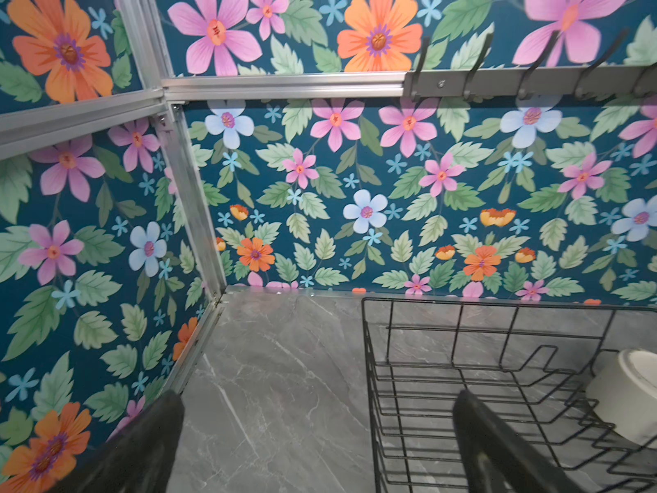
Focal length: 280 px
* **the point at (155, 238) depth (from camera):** 48 cm
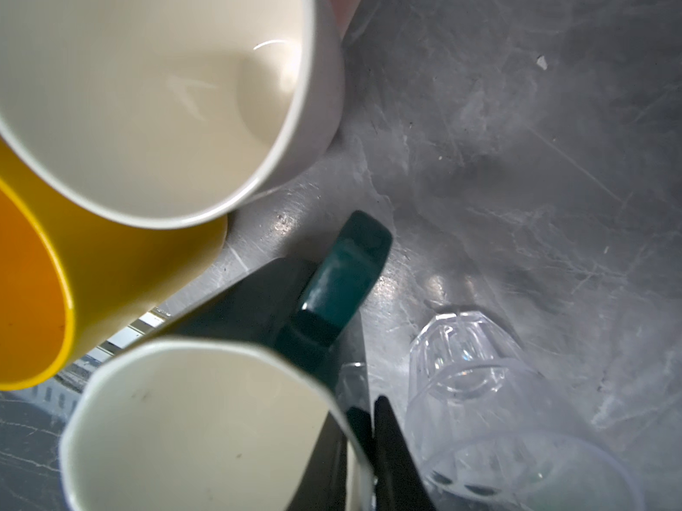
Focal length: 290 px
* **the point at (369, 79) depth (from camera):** 15 cm
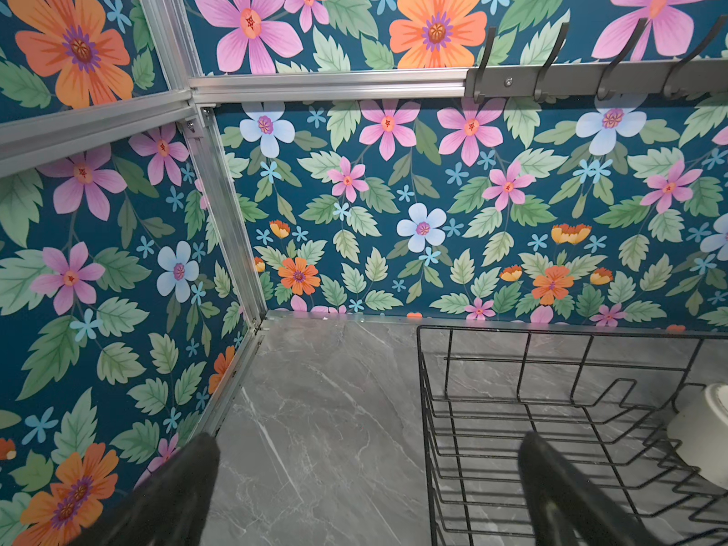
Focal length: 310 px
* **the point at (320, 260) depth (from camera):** 60 cm
